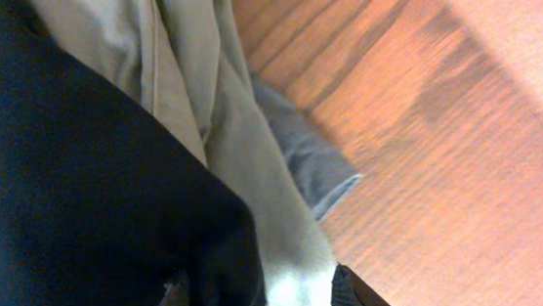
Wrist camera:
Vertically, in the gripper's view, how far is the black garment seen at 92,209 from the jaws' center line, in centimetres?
Up by 1.1cm
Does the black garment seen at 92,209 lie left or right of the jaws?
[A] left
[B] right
A
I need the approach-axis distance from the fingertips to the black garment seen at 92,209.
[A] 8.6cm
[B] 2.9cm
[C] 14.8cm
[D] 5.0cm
B
